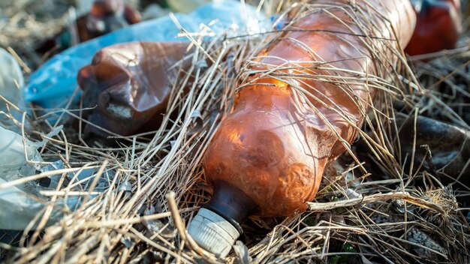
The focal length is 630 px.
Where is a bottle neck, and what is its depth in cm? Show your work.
Pixel: (231, 204)
Edge pixels: (214, 190), (248, 216)
Apparent size = sqrt((248 - 214)^2 + (216 - 190)^2) = 43 px
Actual size ≈ 2.6 cm
Distance from the camera = focal length * actual size / apparent size = 630 * 2.6 / 43 = 38.1 cm
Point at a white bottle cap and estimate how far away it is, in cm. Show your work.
Pixel: (212, 232)
Edge pixels: (194, 217), (231, 247)
Apparent size = sqrt((231 - 194)^2 + (247 - 217)^2) = 48 px
Actual size ≈ 2.8 cm
Distance from the camera = focal length * actual size / apparent size = 630 * 2.8 / 48 = 36.8 cm
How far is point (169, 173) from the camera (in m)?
0.417
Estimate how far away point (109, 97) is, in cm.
46.7
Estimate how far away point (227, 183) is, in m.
0.383
